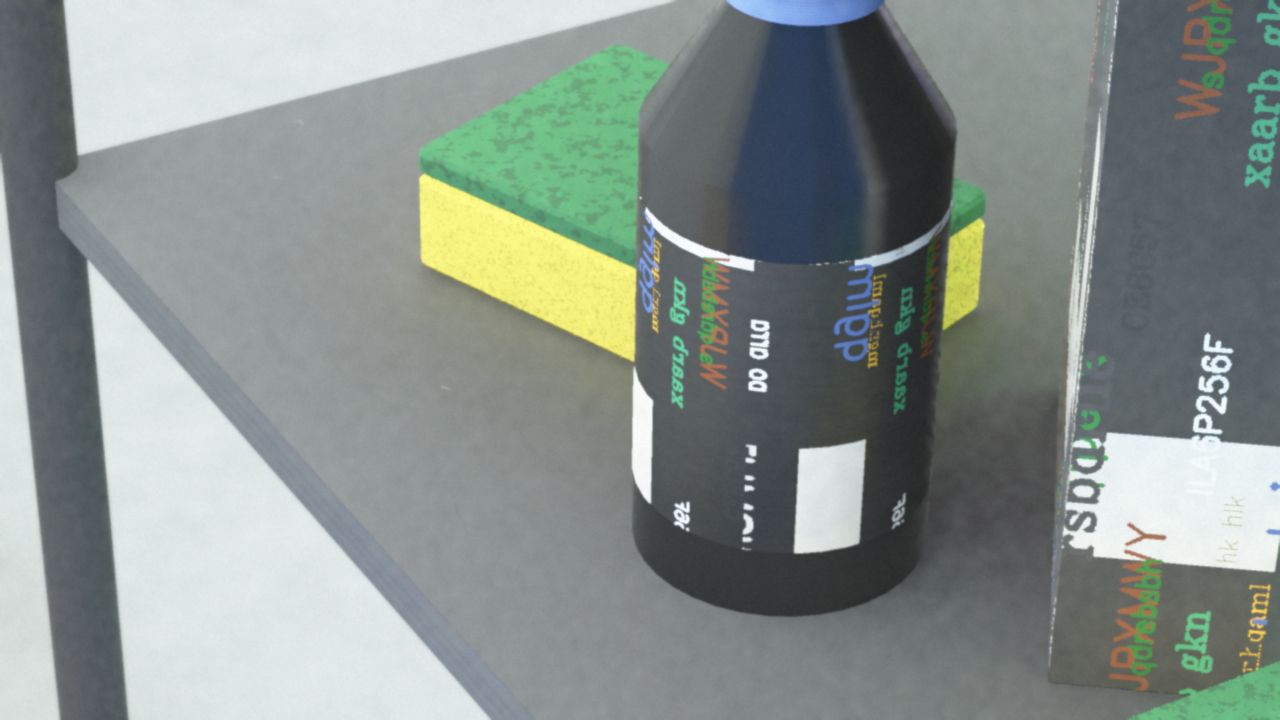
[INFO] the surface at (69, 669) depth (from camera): 83.1 cm
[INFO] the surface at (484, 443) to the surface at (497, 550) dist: 3.7 cm
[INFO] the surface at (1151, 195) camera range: 54.5 cm
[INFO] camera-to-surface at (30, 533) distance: 225.4 cm
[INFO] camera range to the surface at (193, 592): 220.0 cm
